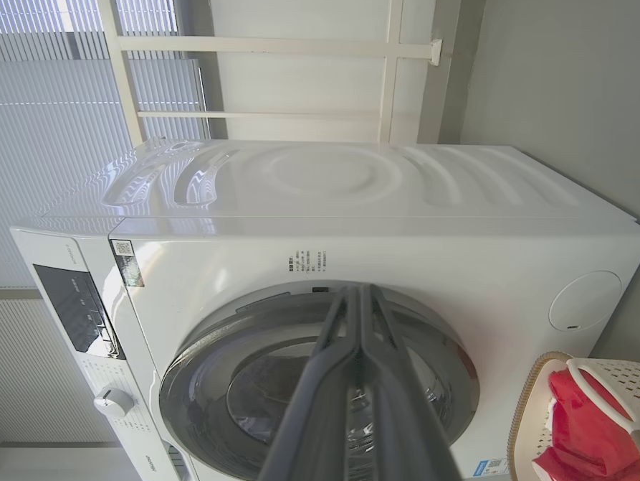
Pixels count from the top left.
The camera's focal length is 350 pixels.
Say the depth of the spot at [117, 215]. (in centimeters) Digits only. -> 44
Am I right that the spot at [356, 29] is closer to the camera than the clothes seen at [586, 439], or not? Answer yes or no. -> no
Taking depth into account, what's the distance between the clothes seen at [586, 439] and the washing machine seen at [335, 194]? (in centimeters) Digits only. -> 44
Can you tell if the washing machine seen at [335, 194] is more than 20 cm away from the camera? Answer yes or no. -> yes
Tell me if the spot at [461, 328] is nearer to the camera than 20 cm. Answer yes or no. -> no
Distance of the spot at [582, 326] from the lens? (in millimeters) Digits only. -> 465
